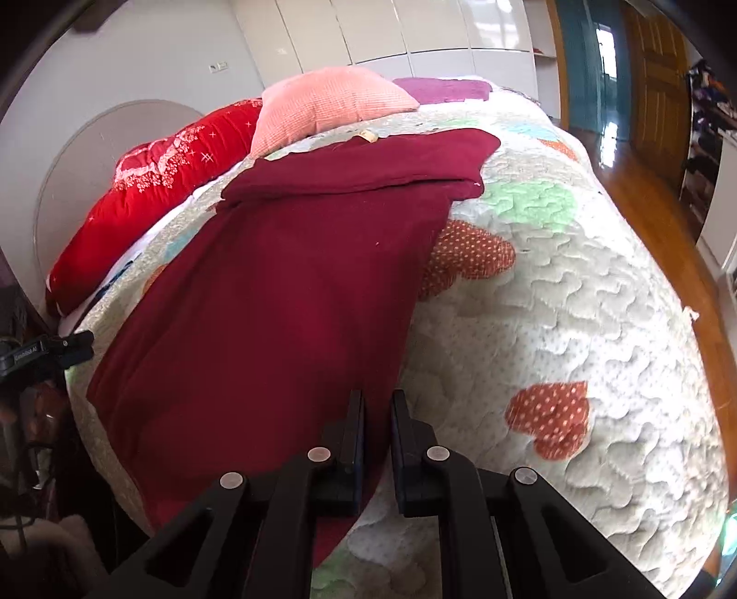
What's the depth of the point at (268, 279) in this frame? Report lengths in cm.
19.7 cm
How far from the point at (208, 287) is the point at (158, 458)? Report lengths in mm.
149 mm
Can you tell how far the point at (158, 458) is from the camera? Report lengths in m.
0.128 m
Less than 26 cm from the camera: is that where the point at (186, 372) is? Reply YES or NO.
YES
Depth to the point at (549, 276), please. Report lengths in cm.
14.8 cm
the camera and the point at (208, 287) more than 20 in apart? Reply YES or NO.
NO
